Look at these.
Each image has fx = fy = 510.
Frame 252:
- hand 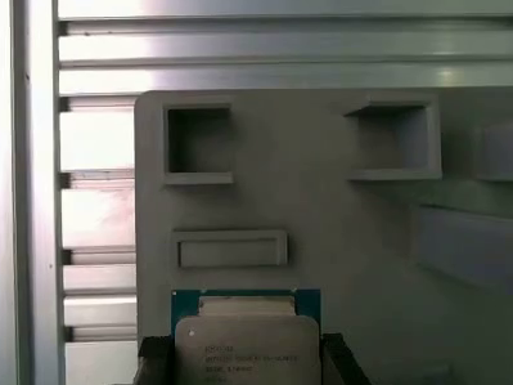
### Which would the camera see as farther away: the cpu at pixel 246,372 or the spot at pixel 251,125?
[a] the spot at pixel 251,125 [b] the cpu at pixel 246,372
a

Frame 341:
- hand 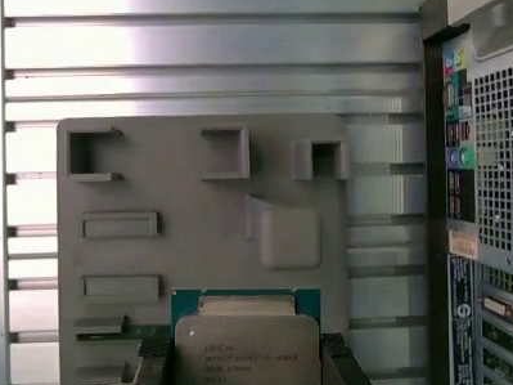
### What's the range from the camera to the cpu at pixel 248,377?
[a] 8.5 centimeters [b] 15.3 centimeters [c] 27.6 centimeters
b

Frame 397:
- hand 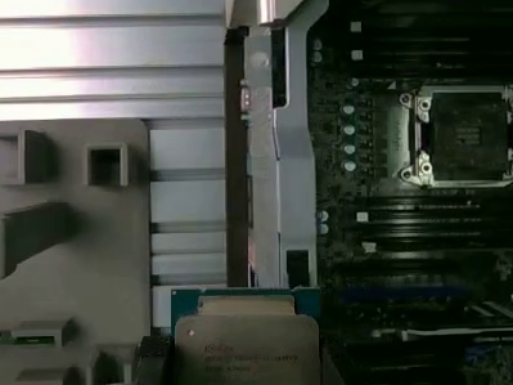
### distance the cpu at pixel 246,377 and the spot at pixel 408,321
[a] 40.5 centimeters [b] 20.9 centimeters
b

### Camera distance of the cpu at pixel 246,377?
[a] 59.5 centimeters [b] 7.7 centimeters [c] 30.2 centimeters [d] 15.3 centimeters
d

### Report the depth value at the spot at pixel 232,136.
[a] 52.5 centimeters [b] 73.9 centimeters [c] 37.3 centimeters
c

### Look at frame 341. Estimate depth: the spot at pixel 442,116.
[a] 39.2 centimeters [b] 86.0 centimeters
a

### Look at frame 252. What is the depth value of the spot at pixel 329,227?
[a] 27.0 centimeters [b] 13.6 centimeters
a

